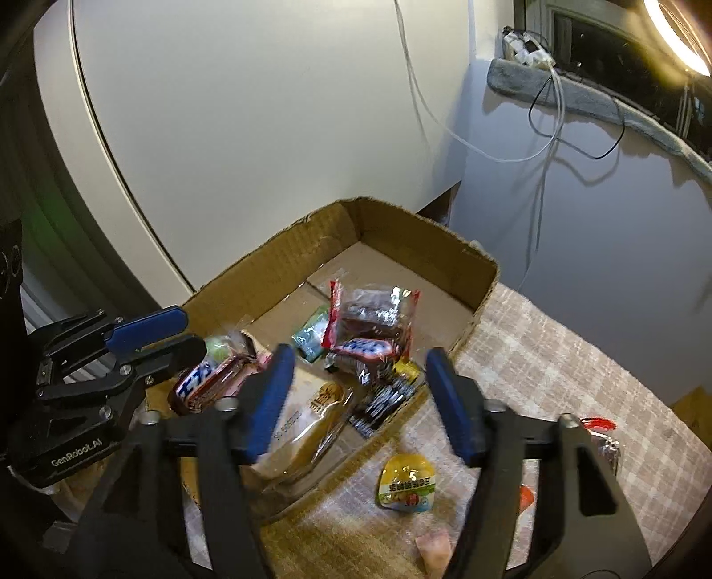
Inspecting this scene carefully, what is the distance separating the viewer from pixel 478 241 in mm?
710

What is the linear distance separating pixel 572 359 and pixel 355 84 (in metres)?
0.392

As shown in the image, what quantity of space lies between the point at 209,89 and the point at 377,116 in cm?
24.0

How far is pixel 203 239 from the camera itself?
0.259m

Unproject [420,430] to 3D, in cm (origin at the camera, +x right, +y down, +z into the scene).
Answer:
(4.6, 10.9, 17.6)

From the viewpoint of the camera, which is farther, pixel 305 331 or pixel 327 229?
pixel 327 229

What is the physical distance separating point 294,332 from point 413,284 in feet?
0.396

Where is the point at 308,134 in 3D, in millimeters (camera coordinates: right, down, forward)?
(-58, -173, 286)

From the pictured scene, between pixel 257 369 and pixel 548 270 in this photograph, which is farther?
pixel 548 270

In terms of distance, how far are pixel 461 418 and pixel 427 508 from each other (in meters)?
0.122

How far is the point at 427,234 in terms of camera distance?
23.4 centimetres

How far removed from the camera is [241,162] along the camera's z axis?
24.8cm

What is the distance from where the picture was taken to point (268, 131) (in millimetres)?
249

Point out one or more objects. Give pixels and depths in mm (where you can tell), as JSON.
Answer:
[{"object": "small round yellow-lidded jelly cup", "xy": [407, 483], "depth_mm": 138}, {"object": "clear red-edged packet", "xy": [371, 311]}]

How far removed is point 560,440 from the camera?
0.177ft

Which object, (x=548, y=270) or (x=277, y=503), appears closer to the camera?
(x=277, y=503)

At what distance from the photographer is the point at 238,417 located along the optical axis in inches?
2.75

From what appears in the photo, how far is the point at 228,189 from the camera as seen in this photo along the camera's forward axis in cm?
25.2
